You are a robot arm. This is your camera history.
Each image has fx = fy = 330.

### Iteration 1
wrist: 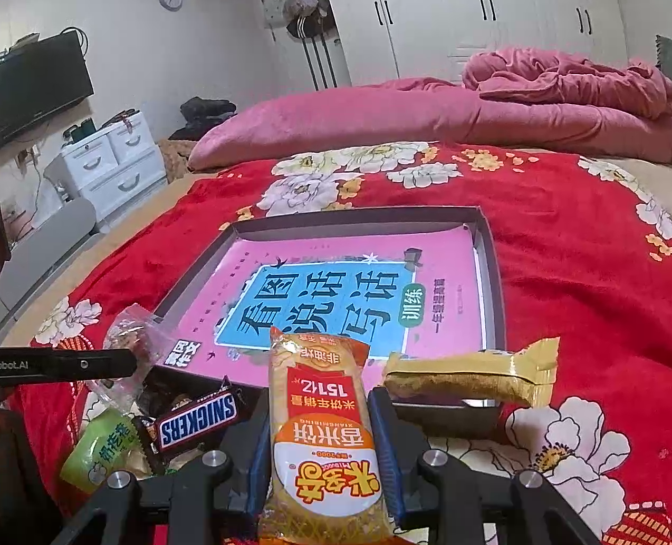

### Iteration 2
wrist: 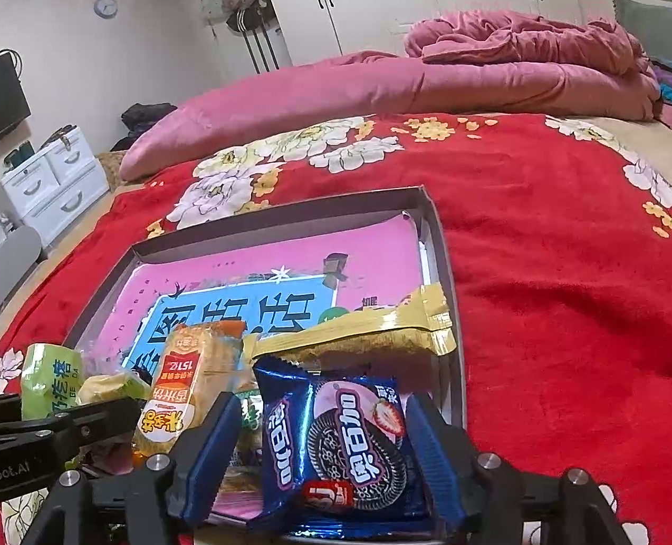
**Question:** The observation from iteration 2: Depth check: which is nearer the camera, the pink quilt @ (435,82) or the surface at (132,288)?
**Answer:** the surface at (132,288)

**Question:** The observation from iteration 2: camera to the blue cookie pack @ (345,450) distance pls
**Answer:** around 9.7cm

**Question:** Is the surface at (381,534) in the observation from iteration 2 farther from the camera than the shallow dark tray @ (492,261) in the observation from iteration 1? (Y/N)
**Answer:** N

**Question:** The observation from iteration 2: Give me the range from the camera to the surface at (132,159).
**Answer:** around 71.9cm

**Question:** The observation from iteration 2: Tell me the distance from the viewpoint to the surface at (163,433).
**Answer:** around 12.8cm

